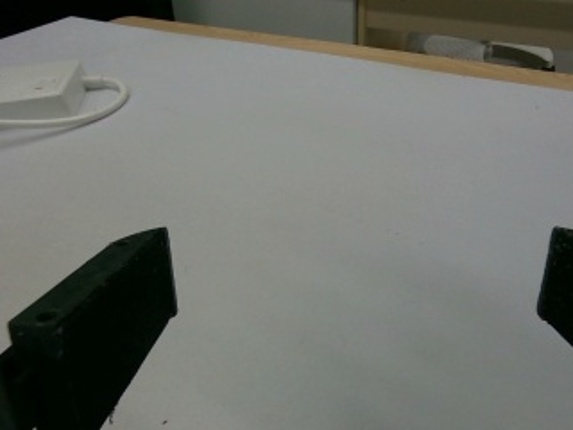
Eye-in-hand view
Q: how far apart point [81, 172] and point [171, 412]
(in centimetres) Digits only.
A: 20.5
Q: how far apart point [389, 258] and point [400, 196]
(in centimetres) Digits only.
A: 5.4
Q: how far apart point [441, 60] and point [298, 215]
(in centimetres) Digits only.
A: 30.9
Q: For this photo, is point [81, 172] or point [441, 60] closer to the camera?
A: point [81, 172]
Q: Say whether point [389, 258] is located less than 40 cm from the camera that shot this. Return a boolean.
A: true
